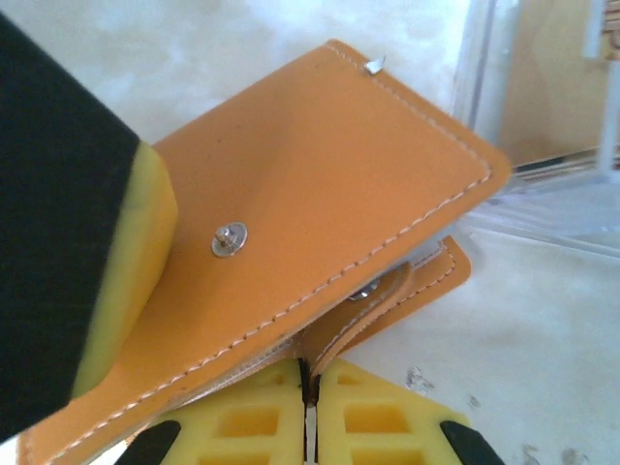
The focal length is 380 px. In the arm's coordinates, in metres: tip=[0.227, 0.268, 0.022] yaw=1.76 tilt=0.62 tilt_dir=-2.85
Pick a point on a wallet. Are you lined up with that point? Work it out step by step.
Wallet: pixel (347, 176)
Spot straight below the gripper: (316, 369)
Offset right in the picture ≈ 0.008 m
Offset up in the picture ≈ 0.044 m
Picture right, in the arm's axes = (cos(yaw), sin(yaw)) = (cos(1.76), sin(1.76)) = (-0.188, 0.982)
Picture up, in the arm's axes = (-sin(yaw), cos(yaw)) = (-0.982, -0.188)
Move = offset right × picture right + offset up × picture up = 0.008 × (-0.188, 0.982) + 0.044 × (-0.982, -0.188) = (-0.045, 0.000) m
Goal = tip + move = (0.227, 0.268) + (-0.045, 0.000) = (0.182, 0.268) m
Distance to move = √((-0.045)² + 0.000²) = 0.045 m
Lined up (within 0.02 m)? 0.045 ≥ 0.02, so no
